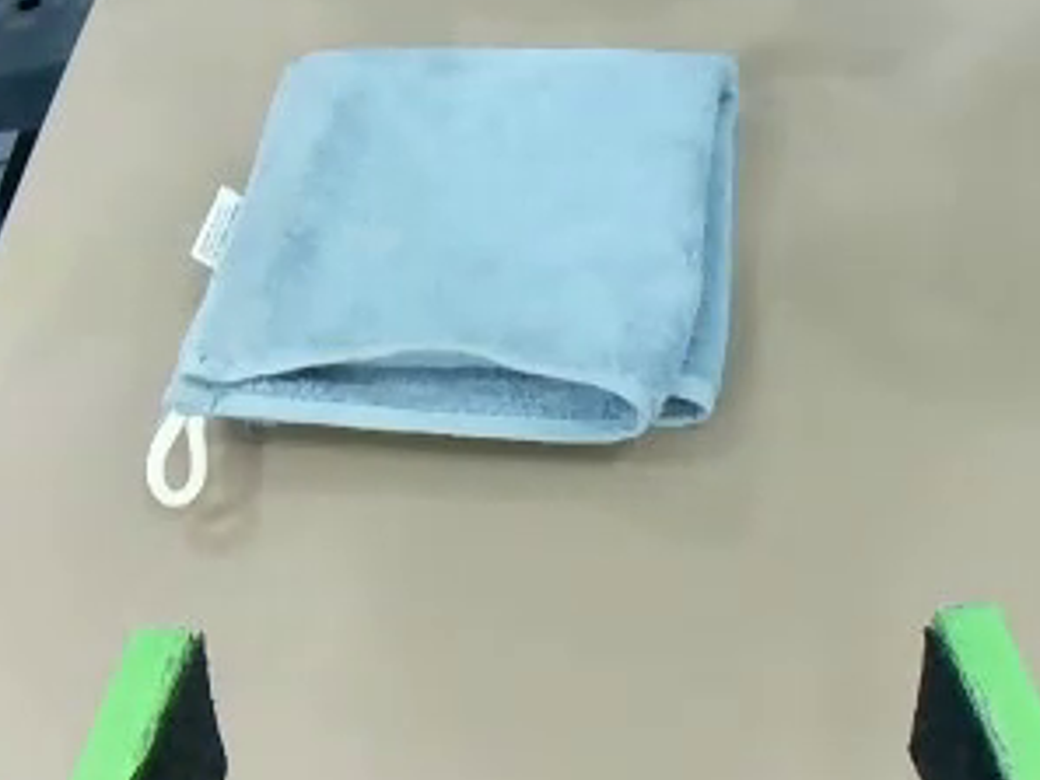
- The bluish cloth at pixel (481, 246) width (cm)?
- 18.7 cm
